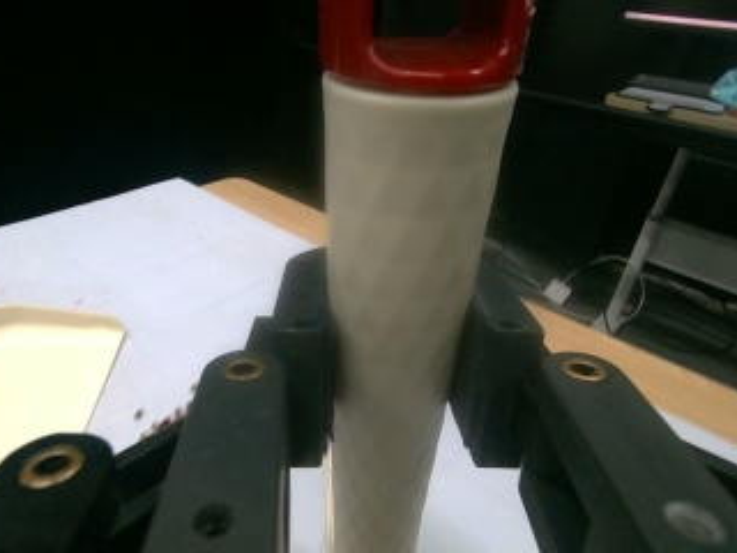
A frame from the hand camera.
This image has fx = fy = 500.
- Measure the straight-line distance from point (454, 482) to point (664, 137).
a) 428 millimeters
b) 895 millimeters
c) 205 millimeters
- b)
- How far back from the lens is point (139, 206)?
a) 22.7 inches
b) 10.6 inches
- a)
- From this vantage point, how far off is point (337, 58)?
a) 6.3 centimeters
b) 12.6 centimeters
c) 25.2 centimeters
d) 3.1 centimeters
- a)
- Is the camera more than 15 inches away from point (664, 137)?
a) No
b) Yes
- b)
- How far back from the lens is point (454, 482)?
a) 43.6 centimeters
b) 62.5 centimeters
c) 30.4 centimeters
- c)
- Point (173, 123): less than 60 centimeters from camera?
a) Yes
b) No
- b)
